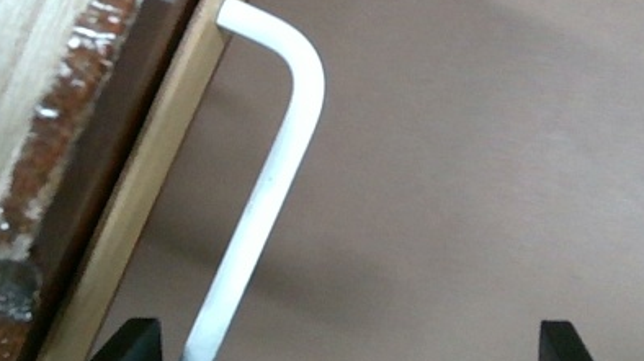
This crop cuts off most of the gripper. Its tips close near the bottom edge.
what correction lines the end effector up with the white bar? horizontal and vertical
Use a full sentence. The planar move that aligns the end effector with the white bar is 22 millimeters to the left and 85 millimeters up.
